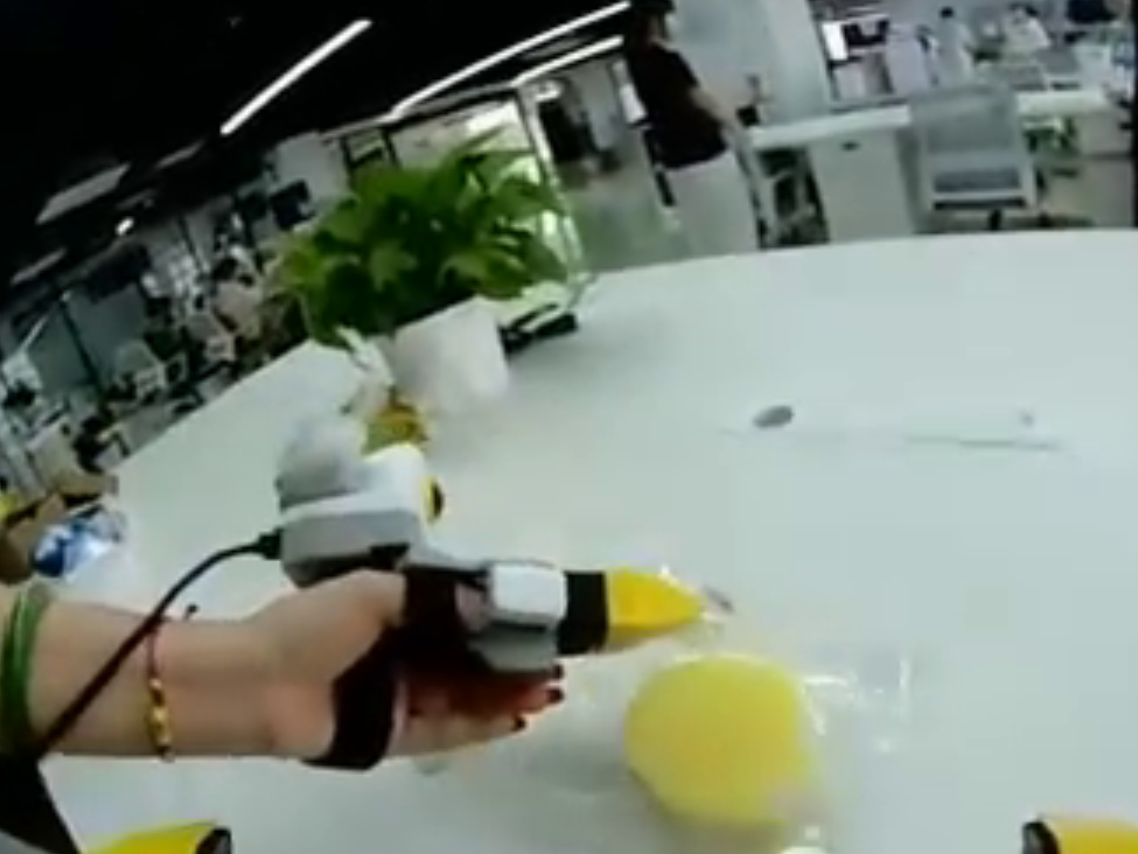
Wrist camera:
1. If a robot mixed up left and right and fetched what it thought was the left one of the potted plant at pixel (407,264) and the yellow silicone block at pixel (719,726) in this image, which would it bring, the yellow silicone block at pixel (719,726) or the potted plant at pixel (407,264)?
the yellow silicone block
2. If this photo were turned upside down, would the yellow silicone block at pixel (719,726) show up to the left or right of the potted plant at pixel (407,264)?
left
3. If a scanner read this picture from top to bottom, which of the yellow silicone block at pixel (719,726) or the potted plant at pixel (407,264) would get scanned last?
the yellow silicone block
4. With +z pointing forward from the camera, does the yellow silicone block at pixel (719,726) have the lesser z coordinate compared with the potted plant at pixel (407,264)?
yes
